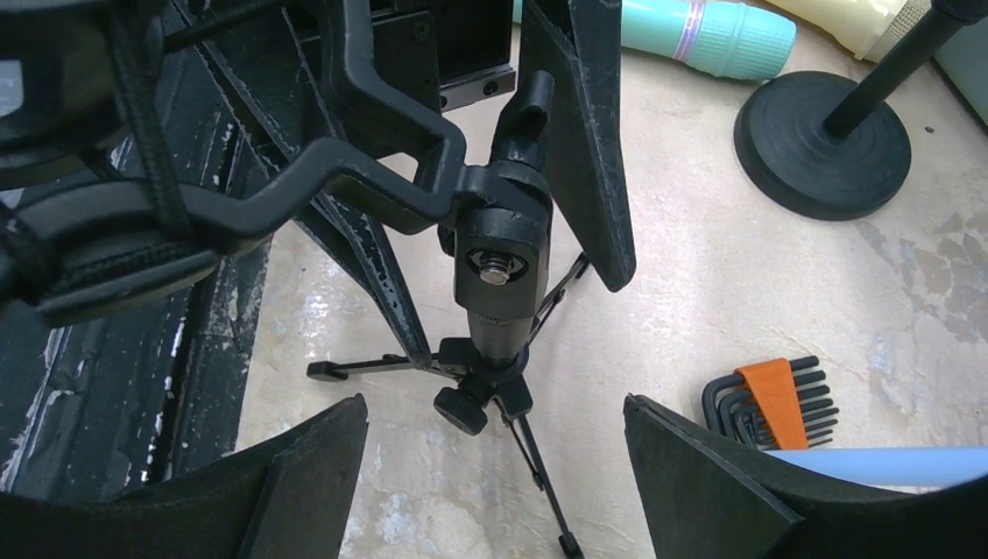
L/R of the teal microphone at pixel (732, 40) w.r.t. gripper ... Right
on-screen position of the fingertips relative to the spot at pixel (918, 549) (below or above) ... Above
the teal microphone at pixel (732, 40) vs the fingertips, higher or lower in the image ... Higher
